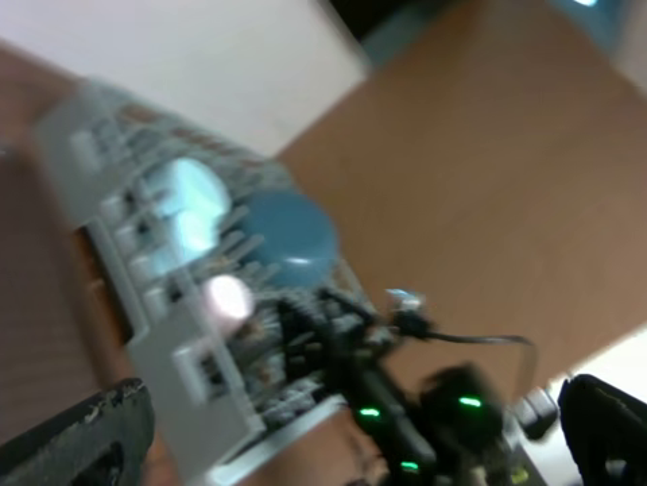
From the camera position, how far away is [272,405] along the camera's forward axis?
537mm

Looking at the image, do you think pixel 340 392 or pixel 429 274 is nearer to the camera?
pixel 340 392

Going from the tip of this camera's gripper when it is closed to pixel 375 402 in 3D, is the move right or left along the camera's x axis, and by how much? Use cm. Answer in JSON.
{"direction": "right", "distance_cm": 4.3}

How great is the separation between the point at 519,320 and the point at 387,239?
33.7cm

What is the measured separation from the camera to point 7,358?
1.207 feet

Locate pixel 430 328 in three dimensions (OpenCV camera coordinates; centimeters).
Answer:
(10.7, 8.5, 42.7)

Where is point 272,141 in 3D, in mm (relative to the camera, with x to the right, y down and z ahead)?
(-127, -261, 1138)

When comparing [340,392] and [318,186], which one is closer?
[340,392]

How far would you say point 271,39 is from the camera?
2.808 ft

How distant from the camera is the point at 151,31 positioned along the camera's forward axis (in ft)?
2.361

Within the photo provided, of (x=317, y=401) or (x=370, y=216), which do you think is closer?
(x=317, y=401)

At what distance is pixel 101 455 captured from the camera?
0.267ft

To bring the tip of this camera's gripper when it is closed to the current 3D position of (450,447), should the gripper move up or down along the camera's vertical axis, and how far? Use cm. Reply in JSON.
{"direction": "down", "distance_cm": 14.8}

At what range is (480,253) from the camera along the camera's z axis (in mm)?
930

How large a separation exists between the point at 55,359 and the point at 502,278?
795 mm

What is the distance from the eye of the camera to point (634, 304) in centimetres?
78.8

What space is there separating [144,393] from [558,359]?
0.916 meters

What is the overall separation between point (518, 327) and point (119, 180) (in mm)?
773

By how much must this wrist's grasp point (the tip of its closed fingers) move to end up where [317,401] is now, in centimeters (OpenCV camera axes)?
(-1.3, 18.7, 51.8)

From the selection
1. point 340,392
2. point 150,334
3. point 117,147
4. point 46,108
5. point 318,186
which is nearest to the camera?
point 340,392

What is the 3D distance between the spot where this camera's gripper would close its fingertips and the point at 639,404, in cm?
5.5

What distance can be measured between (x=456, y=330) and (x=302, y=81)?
653 mm

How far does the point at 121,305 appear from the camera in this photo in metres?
0.472

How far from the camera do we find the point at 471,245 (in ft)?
3.086

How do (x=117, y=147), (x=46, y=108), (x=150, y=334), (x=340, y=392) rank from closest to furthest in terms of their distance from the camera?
(x=340, y=392), (x=150, y=334), (x=117, y=147), (x=46, y=108)

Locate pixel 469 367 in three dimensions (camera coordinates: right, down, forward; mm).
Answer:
(134, 114, 390)

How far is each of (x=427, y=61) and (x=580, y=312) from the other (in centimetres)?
65.6
